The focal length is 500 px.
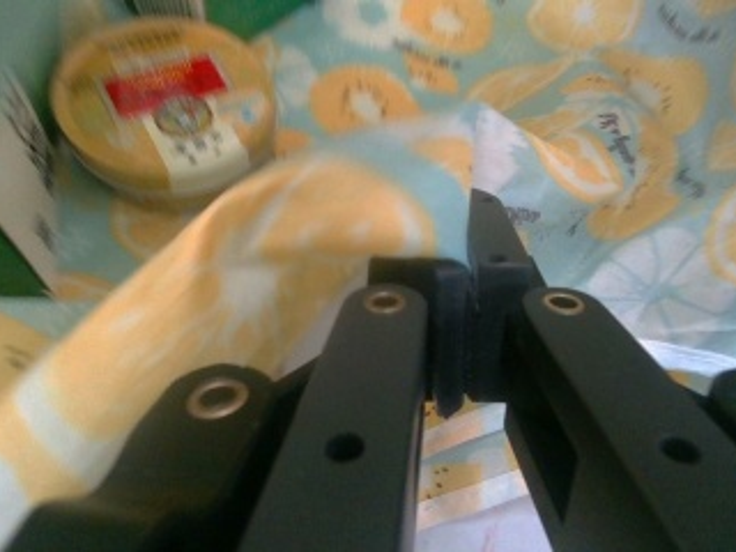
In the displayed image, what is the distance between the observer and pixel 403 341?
7.3 centimetres

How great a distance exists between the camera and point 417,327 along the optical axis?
2.98 inches

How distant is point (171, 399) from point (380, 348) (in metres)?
0.028

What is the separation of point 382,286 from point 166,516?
0.049 m

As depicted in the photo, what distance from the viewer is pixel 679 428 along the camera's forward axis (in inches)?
2.11

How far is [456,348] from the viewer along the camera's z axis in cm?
9.0

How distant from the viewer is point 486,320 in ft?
0.295

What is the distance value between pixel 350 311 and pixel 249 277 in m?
0.035

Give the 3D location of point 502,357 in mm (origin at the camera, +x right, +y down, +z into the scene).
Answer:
(25, 15, 91)

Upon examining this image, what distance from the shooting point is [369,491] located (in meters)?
0.050

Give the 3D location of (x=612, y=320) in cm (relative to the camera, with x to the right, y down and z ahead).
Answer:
(3.8, 0.7, 7.4)

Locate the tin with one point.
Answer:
(164, 106)

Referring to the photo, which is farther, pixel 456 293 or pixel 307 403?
pixel 456 293

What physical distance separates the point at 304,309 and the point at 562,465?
5.9 centimetres

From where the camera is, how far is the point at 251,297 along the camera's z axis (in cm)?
10.8

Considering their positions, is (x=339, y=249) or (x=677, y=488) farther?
(x=339, y=249)

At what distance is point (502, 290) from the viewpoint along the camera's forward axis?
0.291ft

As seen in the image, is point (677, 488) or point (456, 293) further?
point (456, 293)
